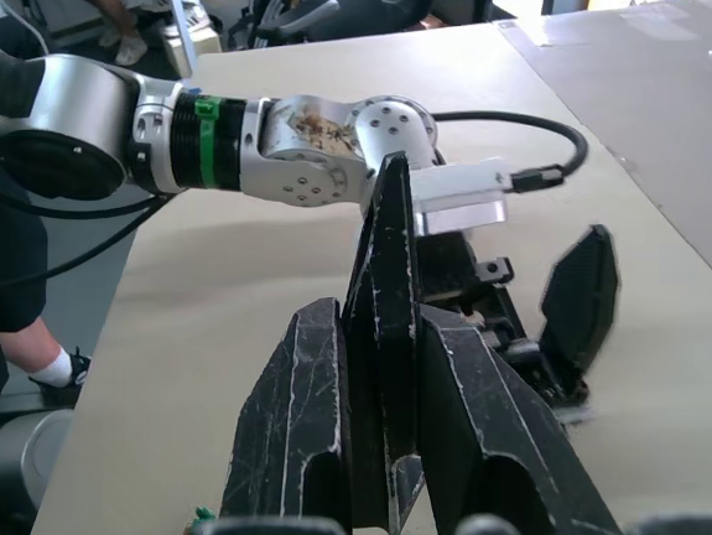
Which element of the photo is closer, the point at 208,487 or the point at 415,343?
the point at 415,343

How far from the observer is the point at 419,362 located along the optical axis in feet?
0.259

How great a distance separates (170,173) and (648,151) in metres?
0.355

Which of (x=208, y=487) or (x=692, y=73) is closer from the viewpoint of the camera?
(x=208, y=487)

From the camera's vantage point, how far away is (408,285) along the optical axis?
0.083 m

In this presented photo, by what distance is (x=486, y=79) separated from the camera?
49.9 centimetres

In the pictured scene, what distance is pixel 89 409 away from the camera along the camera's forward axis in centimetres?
24.5

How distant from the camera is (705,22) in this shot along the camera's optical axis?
0.582 m

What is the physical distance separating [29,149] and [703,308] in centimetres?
37.1

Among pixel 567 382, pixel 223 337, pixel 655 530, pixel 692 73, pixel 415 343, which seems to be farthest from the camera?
pixel 692 73

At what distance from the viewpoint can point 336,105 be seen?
0.278 metres

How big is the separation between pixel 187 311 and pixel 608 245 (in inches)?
9.09

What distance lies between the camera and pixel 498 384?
0.222 feet

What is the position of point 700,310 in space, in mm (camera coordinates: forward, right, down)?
(268, 188, 23)

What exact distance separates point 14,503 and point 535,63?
2.020 feet

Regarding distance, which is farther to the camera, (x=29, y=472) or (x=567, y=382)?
(x=29, y=472)

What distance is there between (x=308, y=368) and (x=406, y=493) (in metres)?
0.036

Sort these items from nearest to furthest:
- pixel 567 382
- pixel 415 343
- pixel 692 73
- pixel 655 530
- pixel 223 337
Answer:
pixel 655 530 < pixel 415 343 < pixel 567 382 < pixel 223 337 < pixel 692 73

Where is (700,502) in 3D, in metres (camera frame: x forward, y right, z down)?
(0.198, 0.138, 0.094)

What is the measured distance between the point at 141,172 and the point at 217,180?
0.043 m

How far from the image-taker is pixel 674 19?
0.597 meters

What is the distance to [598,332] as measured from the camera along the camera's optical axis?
184 millimetres

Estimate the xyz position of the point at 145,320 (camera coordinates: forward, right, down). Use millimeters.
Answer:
(290, -128, 32)
